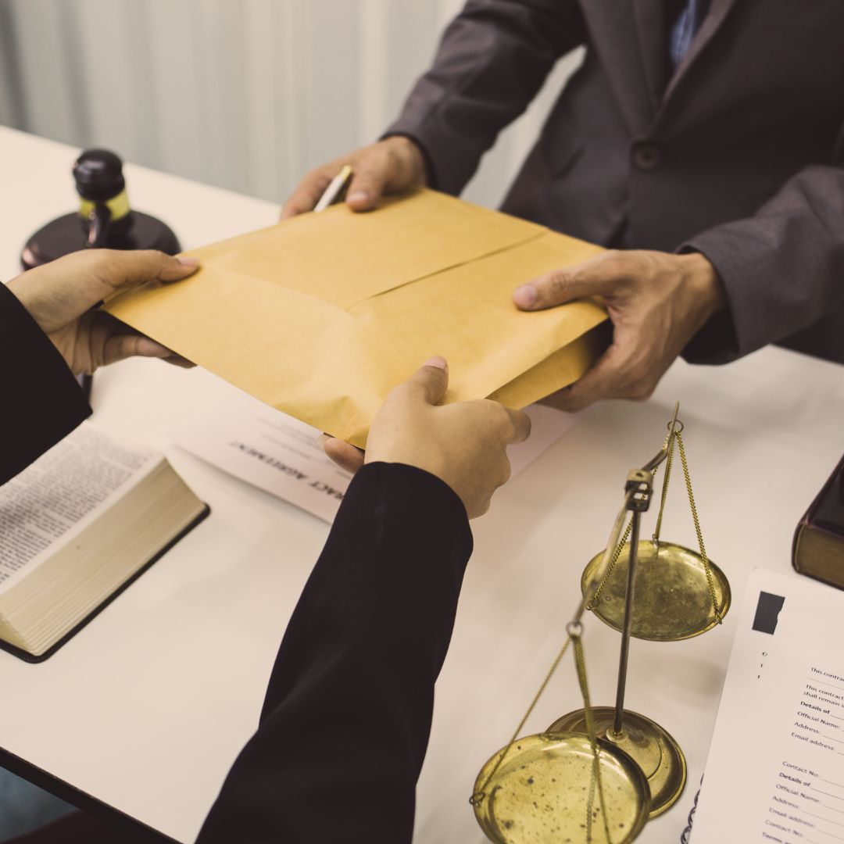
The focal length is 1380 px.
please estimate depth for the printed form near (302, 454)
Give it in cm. 102.5
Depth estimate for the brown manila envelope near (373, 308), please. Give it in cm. 92.3
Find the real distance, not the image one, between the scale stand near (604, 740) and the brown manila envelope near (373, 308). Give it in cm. 32.7
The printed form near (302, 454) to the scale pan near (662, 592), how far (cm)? 31.2
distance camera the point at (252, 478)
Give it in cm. 99.8
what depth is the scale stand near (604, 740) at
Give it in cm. 76.0
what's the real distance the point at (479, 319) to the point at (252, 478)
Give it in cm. 20.3
